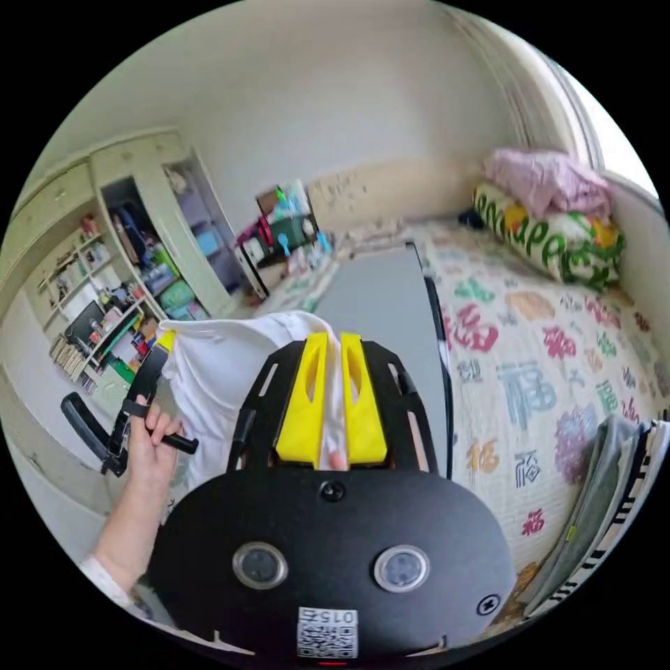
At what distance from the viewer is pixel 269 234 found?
251.8cm

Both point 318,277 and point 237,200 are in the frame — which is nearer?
point 318,277

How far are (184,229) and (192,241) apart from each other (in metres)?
0.278

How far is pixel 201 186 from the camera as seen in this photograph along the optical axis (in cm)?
257.7

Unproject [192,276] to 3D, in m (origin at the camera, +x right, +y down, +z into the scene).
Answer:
(-2.454, -1.119, 2.834)

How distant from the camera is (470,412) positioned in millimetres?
480

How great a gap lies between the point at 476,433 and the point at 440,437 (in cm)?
11.3

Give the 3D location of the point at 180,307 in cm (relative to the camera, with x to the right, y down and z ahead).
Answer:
(-262.6, -57.1, 276.3)

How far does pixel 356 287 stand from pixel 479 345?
32.92 inches

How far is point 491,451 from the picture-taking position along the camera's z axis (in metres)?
0.378

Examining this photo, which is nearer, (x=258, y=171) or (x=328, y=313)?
(x=328, y=313)

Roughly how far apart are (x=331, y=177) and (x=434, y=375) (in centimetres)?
279.8

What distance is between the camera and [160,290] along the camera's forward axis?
94.53 inches

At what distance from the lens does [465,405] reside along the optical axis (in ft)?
1.640

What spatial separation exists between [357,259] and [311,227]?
135.2 cm

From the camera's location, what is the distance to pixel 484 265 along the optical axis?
1036mm

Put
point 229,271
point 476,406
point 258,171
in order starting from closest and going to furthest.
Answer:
point 476,406
point 258,171
point 229,271

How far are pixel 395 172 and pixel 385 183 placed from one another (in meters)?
0.200

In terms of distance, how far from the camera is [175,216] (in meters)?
2.325

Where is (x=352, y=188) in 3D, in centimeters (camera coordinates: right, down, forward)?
(26.6, -203.4, 216.4)

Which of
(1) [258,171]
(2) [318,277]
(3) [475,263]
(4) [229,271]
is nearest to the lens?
(3) [475,263]

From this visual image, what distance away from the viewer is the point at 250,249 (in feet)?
8.795
